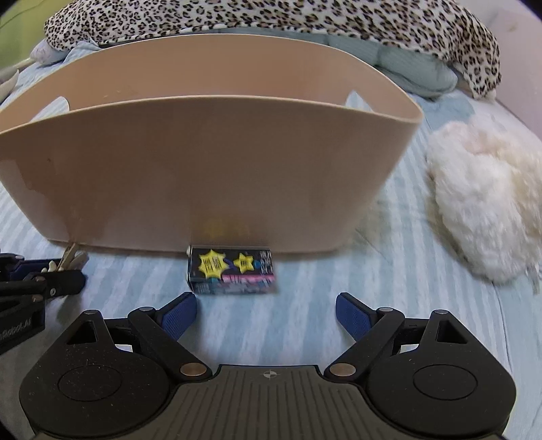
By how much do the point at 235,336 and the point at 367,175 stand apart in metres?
0.120

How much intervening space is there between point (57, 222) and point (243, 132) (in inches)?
5.80

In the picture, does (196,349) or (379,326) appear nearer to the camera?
(379,326)

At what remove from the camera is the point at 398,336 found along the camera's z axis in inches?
3.24

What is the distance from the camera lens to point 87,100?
0.203 metres

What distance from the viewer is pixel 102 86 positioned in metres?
0.210

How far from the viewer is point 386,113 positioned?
0.147 m

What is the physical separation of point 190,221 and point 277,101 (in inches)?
3.23

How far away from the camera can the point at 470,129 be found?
20.4 centimetres

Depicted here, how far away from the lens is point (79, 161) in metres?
0.091

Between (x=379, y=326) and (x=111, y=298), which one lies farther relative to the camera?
(x=111, y=298)

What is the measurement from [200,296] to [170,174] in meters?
0.086

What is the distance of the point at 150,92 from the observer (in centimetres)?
23.8

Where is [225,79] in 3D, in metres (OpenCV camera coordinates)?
(-0.049, -0.176, 0.240)

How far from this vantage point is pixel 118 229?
13.9 cm

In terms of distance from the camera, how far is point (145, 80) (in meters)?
0.226

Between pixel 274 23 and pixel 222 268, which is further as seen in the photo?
pixel 274 23

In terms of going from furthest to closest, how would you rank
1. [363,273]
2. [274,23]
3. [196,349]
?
1. [274,23]
2. [363,273]
3. [196,349]

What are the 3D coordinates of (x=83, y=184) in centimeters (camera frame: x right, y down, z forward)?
(-9.7, -2.8, 10.4)

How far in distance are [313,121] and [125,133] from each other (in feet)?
0.248

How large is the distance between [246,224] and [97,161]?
87 millimetres

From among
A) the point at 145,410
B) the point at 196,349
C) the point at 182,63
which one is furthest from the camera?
the point at 182,63

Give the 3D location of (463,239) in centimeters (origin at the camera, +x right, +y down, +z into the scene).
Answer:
(17.8, 0.1, 18.2)
